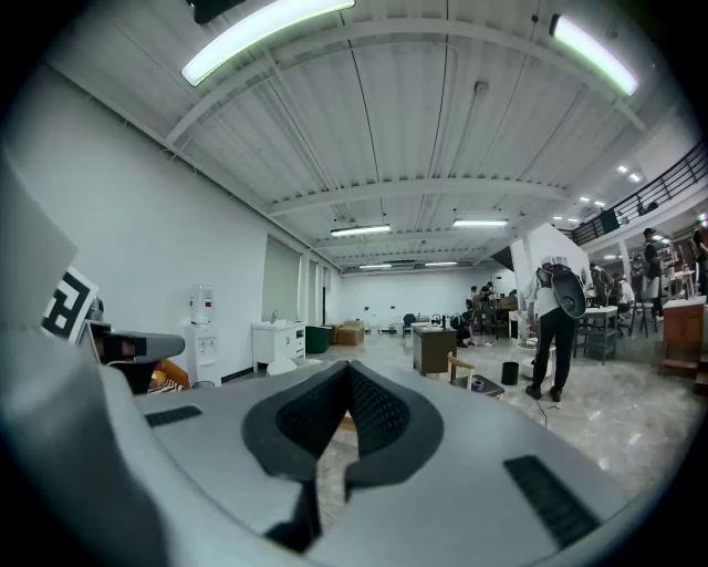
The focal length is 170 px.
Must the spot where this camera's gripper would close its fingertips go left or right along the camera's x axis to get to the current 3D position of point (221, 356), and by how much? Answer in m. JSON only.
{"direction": "left", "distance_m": 1.767}

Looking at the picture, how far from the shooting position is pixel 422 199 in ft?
8.67

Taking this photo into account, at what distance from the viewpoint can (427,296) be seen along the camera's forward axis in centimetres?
493.3

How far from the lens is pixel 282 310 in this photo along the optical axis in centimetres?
349.4

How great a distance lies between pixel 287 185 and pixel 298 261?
2295 millimetres

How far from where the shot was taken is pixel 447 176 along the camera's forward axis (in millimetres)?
2021

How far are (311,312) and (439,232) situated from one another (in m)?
4.06

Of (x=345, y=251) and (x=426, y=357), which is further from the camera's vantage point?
(x=345, y=251)

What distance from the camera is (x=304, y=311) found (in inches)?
166.21

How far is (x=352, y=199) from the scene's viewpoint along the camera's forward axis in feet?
7.76

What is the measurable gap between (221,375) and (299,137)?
3.14 meters

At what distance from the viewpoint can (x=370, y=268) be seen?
5442mm

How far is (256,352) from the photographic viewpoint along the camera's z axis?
233.2cm

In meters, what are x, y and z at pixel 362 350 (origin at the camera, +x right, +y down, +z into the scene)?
(0.256, 1.805, 4.019)

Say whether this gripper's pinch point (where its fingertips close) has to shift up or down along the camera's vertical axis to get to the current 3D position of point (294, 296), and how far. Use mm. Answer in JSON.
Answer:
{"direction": "down", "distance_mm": 375}

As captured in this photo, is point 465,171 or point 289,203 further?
point 289,203

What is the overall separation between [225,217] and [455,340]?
142.25 inches

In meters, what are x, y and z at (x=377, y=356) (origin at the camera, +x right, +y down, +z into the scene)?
(0.569, 1.707, 3.484)

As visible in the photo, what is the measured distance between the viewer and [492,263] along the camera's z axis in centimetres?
462.1

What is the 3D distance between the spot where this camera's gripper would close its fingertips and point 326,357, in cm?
379.1

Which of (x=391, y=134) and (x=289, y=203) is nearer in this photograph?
(x=391, y=134)

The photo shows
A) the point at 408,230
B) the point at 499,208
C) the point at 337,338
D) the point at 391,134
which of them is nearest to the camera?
the point at 391,134

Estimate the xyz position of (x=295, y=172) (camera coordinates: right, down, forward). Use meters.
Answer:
(-0.778, -1.481, 2.015)

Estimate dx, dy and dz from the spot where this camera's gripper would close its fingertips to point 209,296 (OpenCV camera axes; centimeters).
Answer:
(-162.2, 14.2, 145.4)

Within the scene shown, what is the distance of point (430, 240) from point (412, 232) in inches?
29.54

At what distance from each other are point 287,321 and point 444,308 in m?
4.48

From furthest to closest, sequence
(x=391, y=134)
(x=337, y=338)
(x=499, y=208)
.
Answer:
(x=337, y=338) > (x=499, y=208) > (x=391, y=134)
